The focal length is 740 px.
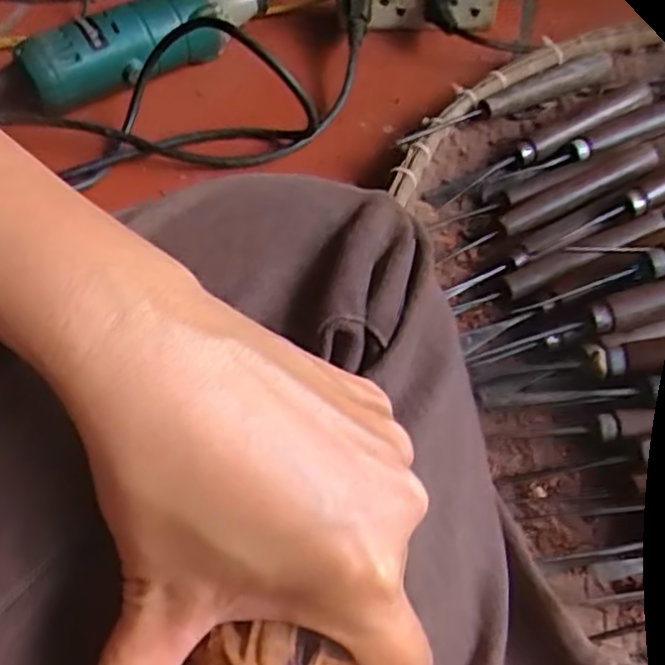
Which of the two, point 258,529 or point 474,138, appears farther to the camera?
point 474,138

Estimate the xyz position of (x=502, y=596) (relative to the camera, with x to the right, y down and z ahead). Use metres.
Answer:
(0.059, 0.091, 0.257)

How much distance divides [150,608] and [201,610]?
0.013 m

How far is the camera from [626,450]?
34.7 cm

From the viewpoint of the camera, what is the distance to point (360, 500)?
0.184m

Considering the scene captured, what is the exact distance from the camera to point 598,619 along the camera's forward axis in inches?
12.28

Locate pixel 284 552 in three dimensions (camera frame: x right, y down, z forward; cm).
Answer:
(-1.1, 5.2, 17.7)

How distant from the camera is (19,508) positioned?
22.6cm

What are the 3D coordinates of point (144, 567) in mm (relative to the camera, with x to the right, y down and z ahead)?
(-47, 59, 187)

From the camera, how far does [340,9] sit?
1.899ft

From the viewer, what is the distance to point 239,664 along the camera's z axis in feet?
0.609

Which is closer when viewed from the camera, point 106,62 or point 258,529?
point 258,529

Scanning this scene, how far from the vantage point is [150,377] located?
17.3 cm

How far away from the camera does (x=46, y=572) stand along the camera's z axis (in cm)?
22.5

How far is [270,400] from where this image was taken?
0.185m

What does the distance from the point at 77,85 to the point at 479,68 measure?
29.7 centimetres

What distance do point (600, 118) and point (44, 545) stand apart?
437 mm

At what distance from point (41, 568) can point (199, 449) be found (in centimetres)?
8.8

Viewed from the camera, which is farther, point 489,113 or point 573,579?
point 489,113

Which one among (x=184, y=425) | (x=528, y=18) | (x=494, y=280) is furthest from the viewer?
(x=528, y=18)

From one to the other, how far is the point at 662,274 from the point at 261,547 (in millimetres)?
285

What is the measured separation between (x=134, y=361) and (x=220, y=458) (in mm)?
30

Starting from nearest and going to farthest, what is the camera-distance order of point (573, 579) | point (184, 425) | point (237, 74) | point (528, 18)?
point (184, 425)
point (573, 579)
point (237, 74)
point (528, 18)
